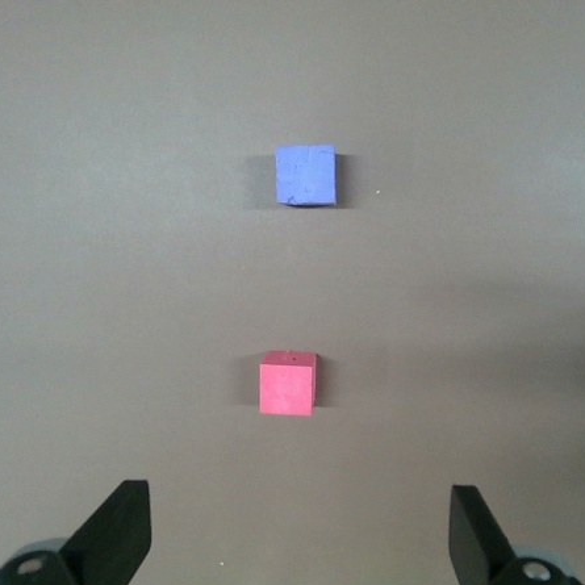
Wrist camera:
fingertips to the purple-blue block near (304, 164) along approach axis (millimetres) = 386
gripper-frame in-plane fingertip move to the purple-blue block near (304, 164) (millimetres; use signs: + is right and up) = (-20, 192)
